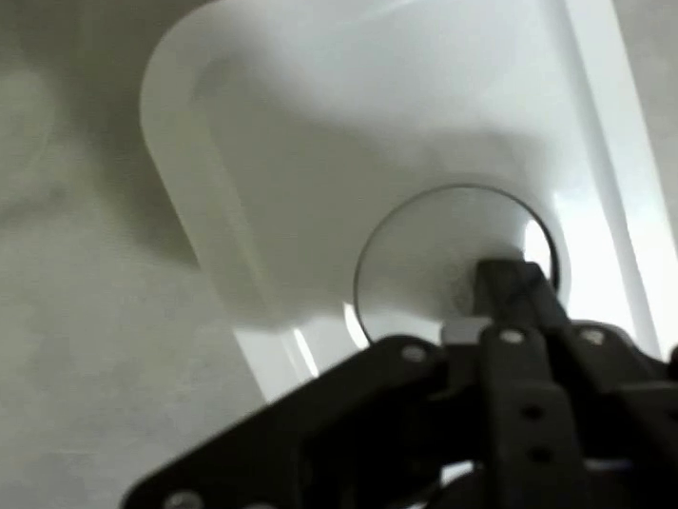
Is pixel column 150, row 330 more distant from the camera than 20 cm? yes
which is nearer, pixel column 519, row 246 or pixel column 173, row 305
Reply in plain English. Pixel column 519, row 246, I think.
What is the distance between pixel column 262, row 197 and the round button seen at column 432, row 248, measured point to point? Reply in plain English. Roughly 5 cm.
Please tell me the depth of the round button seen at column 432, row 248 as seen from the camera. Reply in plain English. That's 19 cm.
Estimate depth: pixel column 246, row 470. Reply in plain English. It's roughly 9 cm from the lens.
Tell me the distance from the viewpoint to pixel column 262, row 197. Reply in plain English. The camera is 19 cm from pixel column 262, row 197.
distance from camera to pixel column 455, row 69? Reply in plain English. I'd estimate 18 cm.
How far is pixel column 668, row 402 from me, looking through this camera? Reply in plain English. Close to 10 cm.
